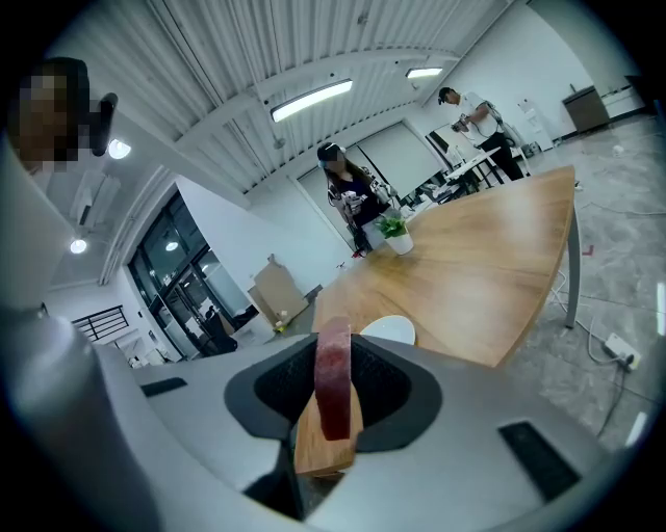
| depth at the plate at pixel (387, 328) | 0.3 meters |
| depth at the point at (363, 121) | 2.9 meters |
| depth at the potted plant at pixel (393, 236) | 0.6 meters |
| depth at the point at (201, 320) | 3.3 meters |
